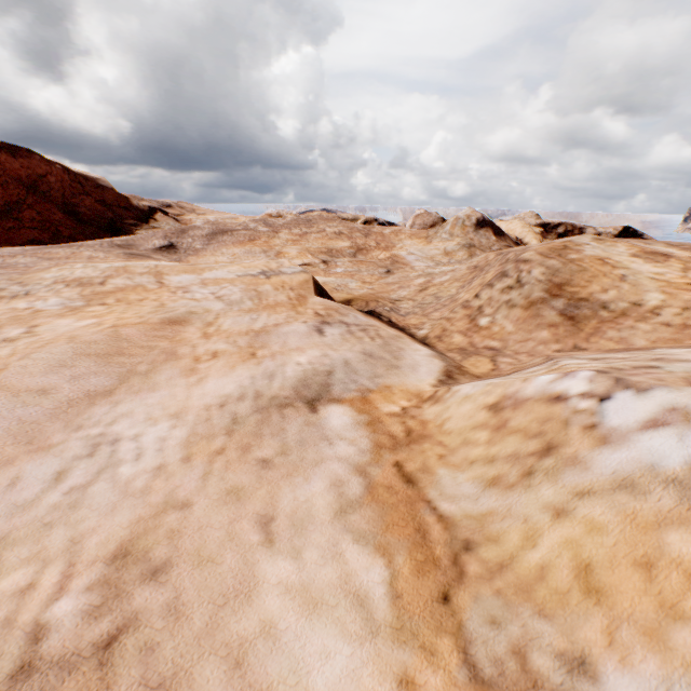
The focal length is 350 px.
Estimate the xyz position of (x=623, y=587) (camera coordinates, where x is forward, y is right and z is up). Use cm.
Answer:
(182, 147, -128)

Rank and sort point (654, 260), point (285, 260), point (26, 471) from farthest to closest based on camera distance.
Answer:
1. point (285, 260)
2. point (654, 260)
3. point (26, 471)

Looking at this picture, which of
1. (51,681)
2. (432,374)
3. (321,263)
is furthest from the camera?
(321,263)

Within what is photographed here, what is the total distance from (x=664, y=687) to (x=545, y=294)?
5245 millimetres

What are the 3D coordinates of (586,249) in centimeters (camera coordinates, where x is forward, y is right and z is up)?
(655, 458, 181)

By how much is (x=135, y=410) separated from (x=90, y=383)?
2.85 ft

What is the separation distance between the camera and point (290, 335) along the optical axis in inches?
209

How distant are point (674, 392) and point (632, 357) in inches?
47.3

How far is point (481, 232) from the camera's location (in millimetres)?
22125

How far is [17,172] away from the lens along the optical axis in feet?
71.9

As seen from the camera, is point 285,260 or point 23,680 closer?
point 23,680

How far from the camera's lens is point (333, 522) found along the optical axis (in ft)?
7.97

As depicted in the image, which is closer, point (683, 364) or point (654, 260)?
point (683, 364)

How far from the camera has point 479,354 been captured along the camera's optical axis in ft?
18.0

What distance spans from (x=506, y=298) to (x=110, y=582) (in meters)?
6.45

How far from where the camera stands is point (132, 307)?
6043 millimetres

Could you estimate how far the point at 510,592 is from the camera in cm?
195

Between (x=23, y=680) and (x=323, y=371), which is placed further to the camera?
(x=323, y=371)

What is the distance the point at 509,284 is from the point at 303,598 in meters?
6.11

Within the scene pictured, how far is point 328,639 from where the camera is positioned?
6.17ft

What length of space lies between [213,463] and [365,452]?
1.29 m

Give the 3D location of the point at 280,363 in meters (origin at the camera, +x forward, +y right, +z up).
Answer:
(4.48, -0.85, -0.23)

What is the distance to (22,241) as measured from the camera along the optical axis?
70.7 feet
